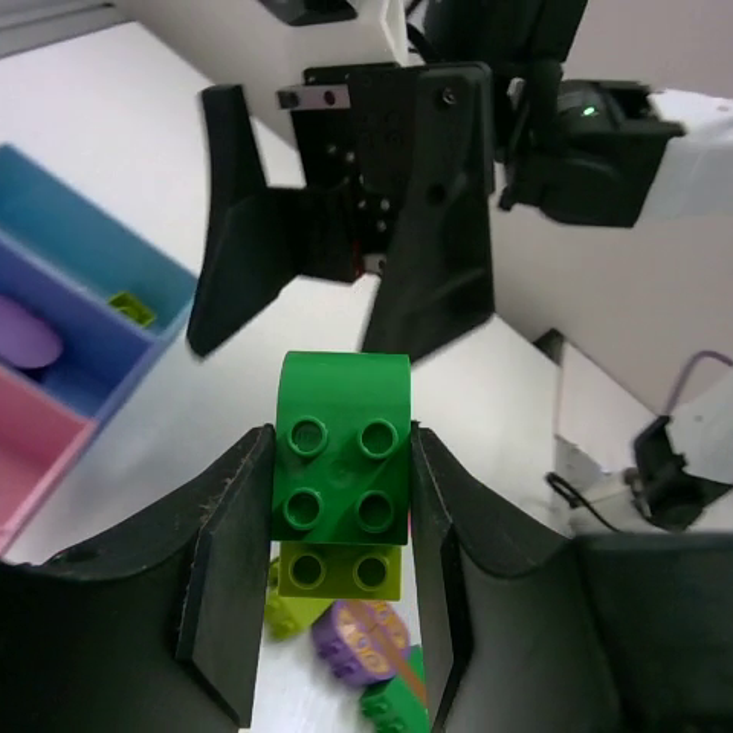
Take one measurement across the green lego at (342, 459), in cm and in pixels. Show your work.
Real span ≈ 4.7 cm
Edges: (339, 548), (347, 353)
Span in pixels = √((347 − 339)² + (548 − 353)²) = 195 px
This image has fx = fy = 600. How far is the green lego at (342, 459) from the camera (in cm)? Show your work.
Distance = focal length × real span / span in pixels = 600 × 4.7 / 195 = 14.5 cm
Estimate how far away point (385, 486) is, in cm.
13.8
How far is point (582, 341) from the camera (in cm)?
85.2
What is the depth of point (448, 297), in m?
0.232
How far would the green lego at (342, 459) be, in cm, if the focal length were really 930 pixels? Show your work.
Distance = focal length × real span / span in pixels = 930 × 4.7 / 195 = 22.4 cm
